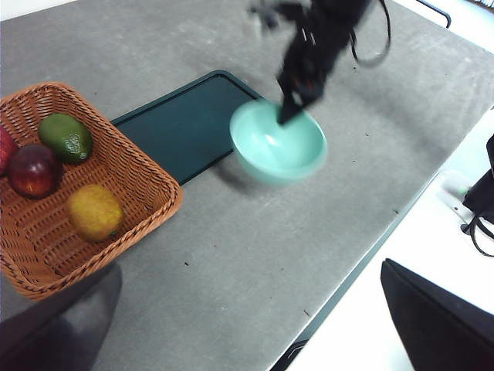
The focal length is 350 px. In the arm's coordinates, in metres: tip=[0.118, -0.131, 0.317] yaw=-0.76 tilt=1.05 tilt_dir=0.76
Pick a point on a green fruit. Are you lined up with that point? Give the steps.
Green fruit: pixel (60, 131)
Going straight down, the gripper lands: below the picture
Error right in the picture: about -0.230 m
Error up in the picture: about 0.288 m
Picture right, in the arm's axes = (cos(yaw), sin(yaw)) = (cos(-0.76), sin(-0.76)) = (0.725, -0.689)
Picture up, in the arm's axes = (-sin(yaw), cos(yaw)) = (0.689, 0.725)
Move = error right * picture right + error up * picture up = -0.230 * (0.725, -0.689) + 0.288 * (0.689, 0.725) = (0.032, 0.367) m
Target = tip + move = (0.118, -0.131) + (0.032, 0.367) = (0.150, 0.236) m
Length of the move = sqrt(0.032^2 + 0.367^2) = 0.368 m
Lined up (within 0.02 m)? 0.368 >= 0.02, so no
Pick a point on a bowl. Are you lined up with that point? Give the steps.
Bowl: pixel (279, 154)
Going straight down, the gripper lands: below the picture
Error right in the picture: about 0.059 m
Error up in the picture: about 0.298 m
Picture right, in the arm's axes = (cos(yaw), sin(yaw)) = (cos(-0.76), sin(-0.76)) = (0.725, -0.689)
Picture up, in the arm's axes = (-sin(yaw), cos(yaw)) = (0.689, 0.725)
Move = error right * picture right + error up * picture up = 0.059 * (0.725, -0.689) + 0.298 * (0.689, 0.725) = (0.248, 0.175) m
Target = tip + move = (0.118, -0.131) + (0.248, 0.175) = (0.366, 0.044) m
Length of the move = sqrt(0.248^2 + 0.175^2) = 0.304 m
Lined up (within 0.02 m)? 0.304 >= 0.02, so no
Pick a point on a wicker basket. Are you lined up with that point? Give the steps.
Wicker basket: pixel (45, 258)
Going straight down, the gripper lands: below the picture
Error right in the picture: about -0.218 m
Error up in the picture: about 0.141 m
Picture right, in the arm's axes = (cos(yaw), sin(yaw)) = (cos(-0.76), sin(-0.76)) = (0.725, -0.689)
Picture up, in the arm's axes = (-sin(yaw), cos(yaw)) = (0.689, 0.725)
Move = error right * picture right + error up * picture up = -0.218 * (0.725, -0.689) + 0.141 * (0.689, 0.725) = (-0.061, 0.252) m
Target = tip + move = (0.118, -0.131) + (-0.061, 0.252) = (0.057, 0.121) m
Length of the move = sqrt((-0.061)^2 + 0.252^2) = 0.259 m
Lined up (within 0.02 m)? 0.259 >= 0.02, so no
